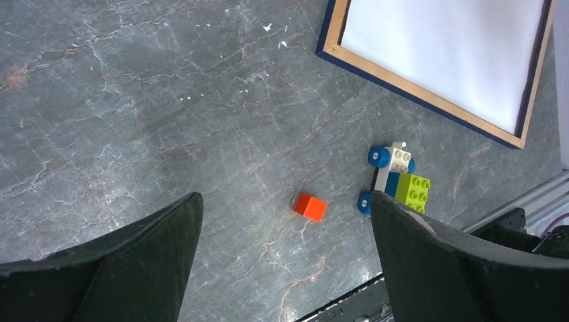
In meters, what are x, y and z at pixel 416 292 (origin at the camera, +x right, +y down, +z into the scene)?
(0.042, 0.043, 0.095)

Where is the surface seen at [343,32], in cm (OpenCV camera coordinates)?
(6.7, -15.9, 35.4)

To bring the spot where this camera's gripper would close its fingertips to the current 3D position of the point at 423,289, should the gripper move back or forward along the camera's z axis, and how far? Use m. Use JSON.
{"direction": "back", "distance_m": 0.059}

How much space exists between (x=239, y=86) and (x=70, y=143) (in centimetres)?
16.4

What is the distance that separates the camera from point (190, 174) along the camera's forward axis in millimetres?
297

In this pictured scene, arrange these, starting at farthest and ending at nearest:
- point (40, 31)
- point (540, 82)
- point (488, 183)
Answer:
point (540, 82), point (488, 183), point (40, 31)

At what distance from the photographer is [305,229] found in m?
0.359

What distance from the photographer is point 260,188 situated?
0.331 metres

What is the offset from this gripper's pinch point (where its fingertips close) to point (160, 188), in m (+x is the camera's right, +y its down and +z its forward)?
(-0.125, 0.008, 0.136)

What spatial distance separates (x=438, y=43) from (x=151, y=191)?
1.440 feet

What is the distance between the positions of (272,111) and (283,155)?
52 mm

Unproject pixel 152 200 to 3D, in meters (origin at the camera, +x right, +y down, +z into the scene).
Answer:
(-0.134, 0.038, 0.284)

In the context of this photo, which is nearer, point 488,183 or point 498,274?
point 498,274

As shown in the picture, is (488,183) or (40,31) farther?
(488,183)

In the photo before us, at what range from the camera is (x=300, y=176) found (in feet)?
1.152

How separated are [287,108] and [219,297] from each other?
0.226 meters

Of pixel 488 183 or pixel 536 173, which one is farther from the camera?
pixel 536 173

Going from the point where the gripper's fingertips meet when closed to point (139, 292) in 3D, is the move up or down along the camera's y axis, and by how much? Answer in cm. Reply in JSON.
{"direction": "down", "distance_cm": 2.0}

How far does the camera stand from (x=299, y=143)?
13.66 inches

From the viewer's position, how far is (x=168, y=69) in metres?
0.280

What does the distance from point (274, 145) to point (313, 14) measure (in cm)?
16.3

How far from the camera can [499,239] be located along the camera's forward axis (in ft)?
1.594

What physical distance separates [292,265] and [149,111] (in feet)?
0.777

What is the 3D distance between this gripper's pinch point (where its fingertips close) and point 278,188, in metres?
0.191

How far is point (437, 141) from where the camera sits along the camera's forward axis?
447mm

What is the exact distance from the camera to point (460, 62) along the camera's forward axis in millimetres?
454

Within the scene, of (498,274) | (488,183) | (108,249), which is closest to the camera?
(498,274)
